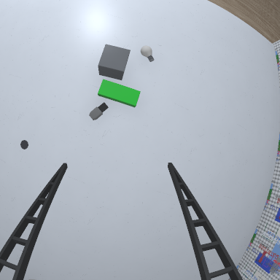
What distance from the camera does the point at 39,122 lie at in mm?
299

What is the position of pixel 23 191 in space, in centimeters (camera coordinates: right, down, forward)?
(-26.9, 12.2, 29.3)

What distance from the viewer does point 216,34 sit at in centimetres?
38.2

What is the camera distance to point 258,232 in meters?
0.426

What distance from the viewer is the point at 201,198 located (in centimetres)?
38.0

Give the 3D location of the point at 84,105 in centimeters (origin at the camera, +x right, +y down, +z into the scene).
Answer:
(-11.5, -7.3, 31.8)

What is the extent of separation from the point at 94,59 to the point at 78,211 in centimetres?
34.6

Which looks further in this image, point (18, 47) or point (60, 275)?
point (60, 275)

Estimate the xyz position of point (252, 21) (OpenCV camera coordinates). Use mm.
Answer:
(1461, -1478, 1290)

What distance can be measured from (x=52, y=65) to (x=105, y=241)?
0.438 meters

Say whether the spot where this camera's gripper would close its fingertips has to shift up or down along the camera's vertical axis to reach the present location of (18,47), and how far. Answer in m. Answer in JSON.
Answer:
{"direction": "up", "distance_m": 0.263}

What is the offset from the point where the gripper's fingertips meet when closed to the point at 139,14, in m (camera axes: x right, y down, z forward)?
(0.025, -0.352, 0.188)

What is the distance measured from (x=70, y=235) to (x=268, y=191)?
2.169ft

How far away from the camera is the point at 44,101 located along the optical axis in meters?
0.300

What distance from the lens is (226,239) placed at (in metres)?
0.411

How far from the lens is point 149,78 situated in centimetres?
34.4

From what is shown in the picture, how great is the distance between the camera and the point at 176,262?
14.85 inches

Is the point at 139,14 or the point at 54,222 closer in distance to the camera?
the point at 54,222

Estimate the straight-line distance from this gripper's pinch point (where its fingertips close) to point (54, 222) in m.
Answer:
0.298

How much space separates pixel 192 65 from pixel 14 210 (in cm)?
58.1

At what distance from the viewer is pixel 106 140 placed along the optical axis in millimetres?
329

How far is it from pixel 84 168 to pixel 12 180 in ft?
0.614

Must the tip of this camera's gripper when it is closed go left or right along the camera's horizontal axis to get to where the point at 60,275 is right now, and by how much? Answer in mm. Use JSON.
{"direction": "left", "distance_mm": 203}

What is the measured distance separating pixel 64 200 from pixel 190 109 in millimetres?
358
